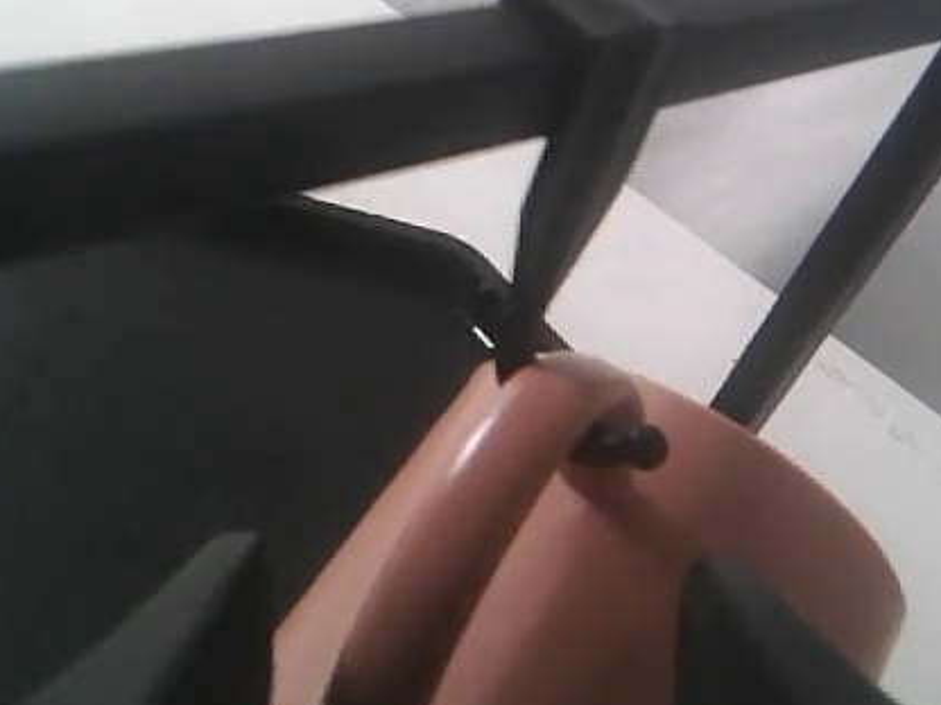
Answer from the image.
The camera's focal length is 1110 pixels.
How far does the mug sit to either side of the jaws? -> 0.6 centimetres left
